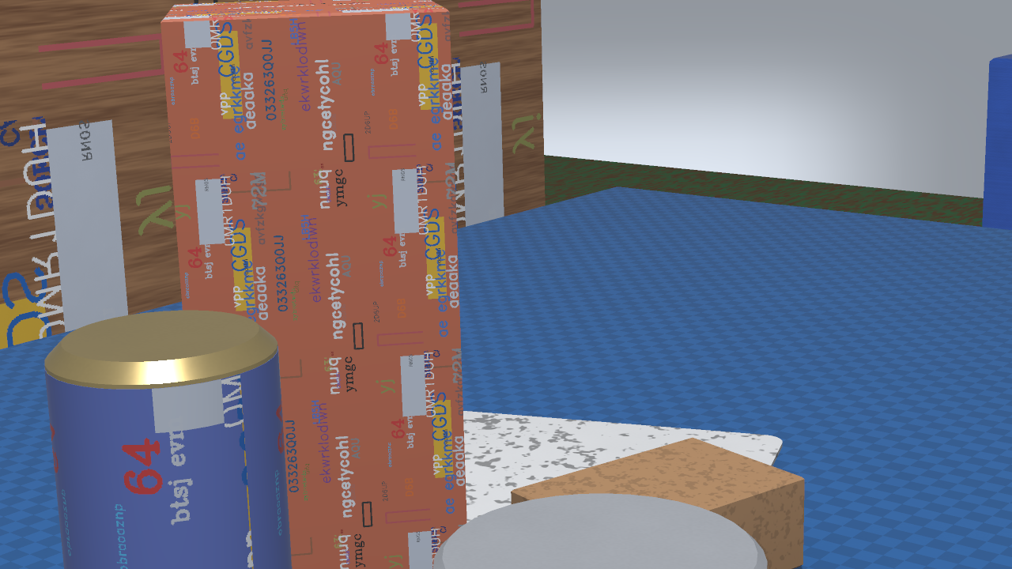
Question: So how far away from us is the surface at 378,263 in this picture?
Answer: 46.4 centimeters

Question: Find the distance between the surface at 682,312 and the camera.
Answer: 91.4 centimeters

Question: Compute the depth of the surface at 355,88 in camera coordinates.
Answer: 45.2 centimeters

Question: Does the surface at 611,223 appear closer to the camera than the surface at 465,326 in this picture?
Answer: no

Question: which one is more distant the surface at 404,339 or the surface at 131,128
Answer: the surface at 131,128

